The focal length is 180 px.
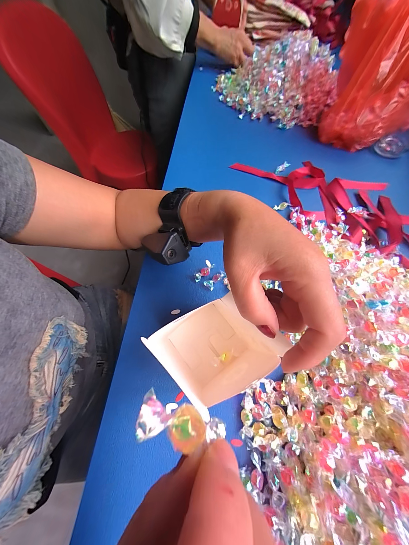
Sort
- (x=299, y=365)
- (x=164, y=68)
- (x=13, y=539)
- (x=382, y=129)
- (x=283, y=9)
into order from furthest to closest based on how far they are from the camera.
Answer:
1. (x=13, y=539)
2. (x=283, y=9)
3. (x=164, y=68)
4. (x=382, y=129)
5. (x=299, y=365)

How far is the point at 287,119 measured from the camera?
18.22 inches

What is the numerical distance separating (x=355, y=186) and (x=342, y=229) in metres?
0.138

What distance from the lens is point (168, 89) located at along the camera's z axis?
584mm

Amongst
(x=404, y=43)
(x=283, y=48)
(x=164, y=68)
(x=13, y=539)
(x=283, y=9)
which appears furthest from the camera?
(x=13, y=539)

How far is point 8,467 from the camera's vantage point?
0.163 meters

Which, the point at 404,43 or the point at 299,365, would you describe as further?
the point at 404,43

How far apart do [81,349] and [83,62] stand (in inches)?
45.68

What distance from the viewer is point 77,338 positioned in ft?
0.772

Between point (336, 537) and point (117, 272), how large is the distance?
4.288 ft

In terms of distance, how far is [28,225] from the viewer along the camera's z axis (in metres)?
0.188

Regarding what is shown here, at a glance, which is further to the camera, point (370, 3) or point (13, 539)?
point (13, 539)

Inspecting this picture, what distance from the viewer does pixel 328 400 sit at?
215 mm

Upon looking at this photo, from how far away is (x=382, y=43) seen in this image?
1.036 ft

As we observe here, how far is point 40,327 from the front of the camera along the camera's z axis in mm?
200

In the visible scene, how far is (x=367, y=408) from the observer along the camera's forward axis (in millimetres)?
196

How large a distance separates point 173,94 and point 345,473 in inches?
37.28

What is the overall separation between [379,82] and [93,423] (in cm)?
86.9

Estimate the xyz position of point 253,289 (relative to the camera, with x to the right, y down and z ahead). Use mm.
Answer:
(34, 12, 126)

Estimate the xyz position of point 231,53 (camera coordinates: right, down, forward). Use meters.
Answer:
(0.079, -0.645, 0.533)

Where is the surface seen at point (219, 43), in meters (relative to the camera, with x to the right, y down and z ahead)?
(0.042, -0.645, 0.511)

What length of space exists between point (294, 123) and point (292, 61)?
0.499ft

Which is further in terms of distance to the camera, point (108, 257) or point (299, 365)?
point (108, 257)
